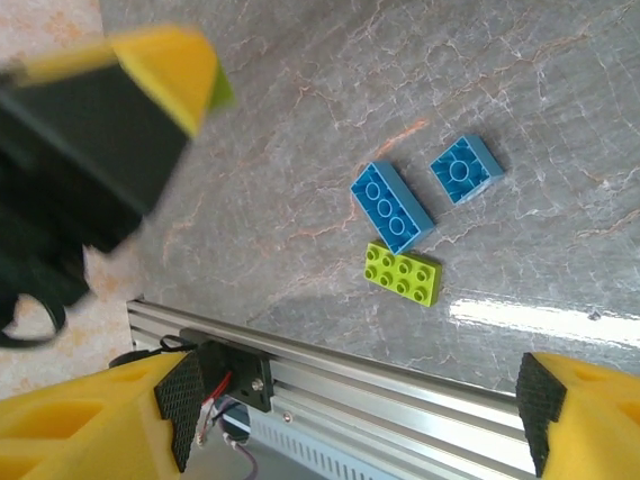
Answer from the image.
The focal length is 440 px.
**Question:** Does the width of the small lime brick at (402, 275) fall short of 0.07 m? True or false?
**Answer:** true

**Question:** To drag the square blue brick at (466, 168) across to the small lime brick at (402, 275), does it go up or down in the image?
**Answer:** down

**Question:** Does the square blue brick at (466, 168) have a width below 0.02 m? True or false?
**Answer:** false

